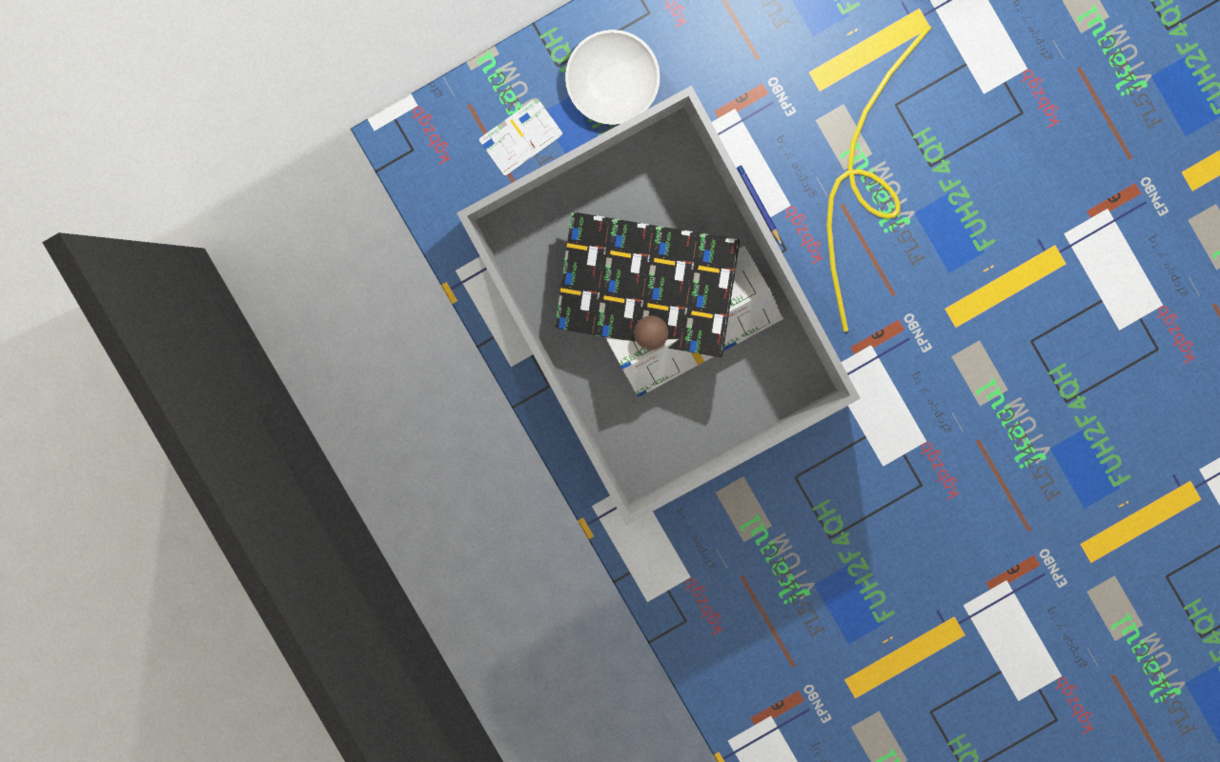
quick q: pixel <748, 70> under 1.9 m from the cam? no
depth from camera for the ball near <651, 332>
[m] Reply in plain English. By my estimate, the ball near <651, 332> is 3.61 m from the camera.
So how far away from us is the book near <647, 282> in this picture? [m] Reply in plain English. Looking through the camera, the book near <647, 282> is about 3.65 m away.
